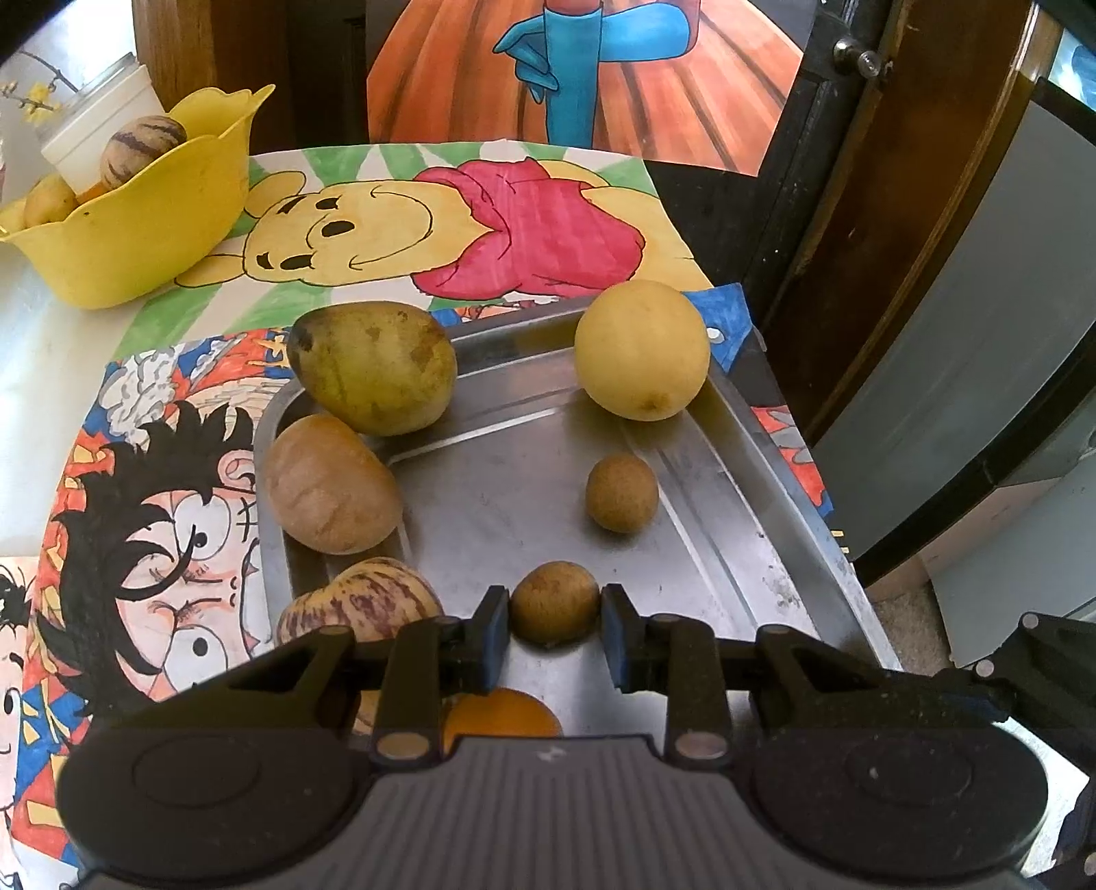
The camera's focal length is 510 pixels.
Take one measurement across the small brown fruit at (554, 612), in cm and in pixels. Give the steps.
Physical span: about 2.7 cm
Edges: (554, 561), (554, 645)
Apparent span = 645 - 561 = 84 px
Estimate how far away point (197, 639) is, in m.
0.147
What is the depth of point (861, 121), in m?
0.544
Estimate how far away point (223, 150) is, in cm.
20.5
